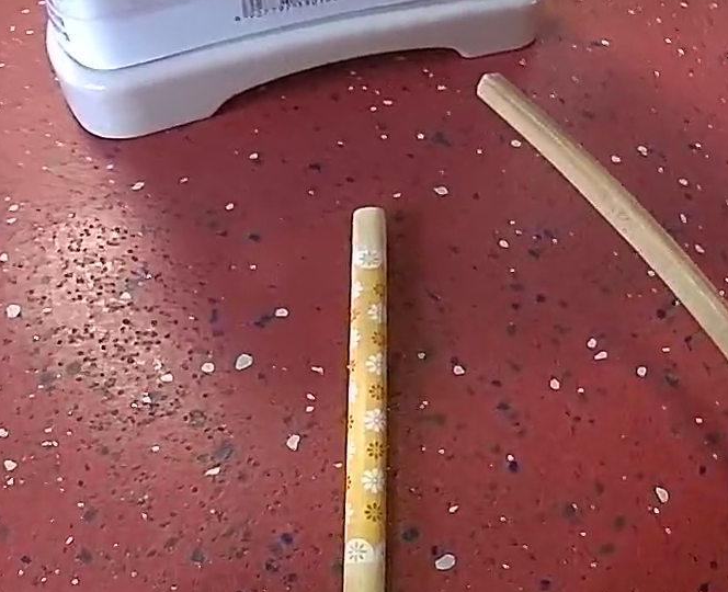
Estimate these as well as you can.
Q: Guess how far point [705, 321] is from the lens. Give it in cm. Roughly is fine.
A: 12 cm
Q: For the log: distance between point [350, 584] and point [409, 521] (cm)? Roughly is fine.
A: 2 cm
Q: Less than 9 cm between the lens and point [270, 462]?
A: No
